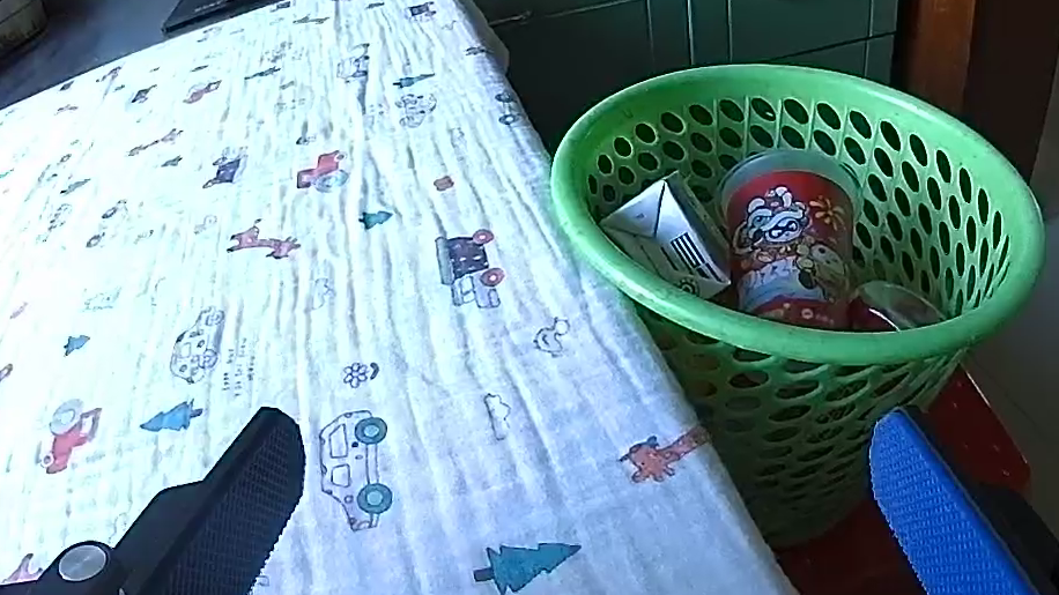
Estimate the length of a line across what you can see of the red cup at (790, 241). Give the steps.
Physical size ~ 7.0 cm
Edges: (730, 244), (852, 238)
Size in pixels = sqrt((852 - 730)**2 + (244 - 238)**2) = 122 px
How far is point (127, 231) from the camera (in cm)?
39.2
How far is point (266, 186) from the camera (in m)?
0.413
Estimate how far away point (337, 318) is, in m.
0.308
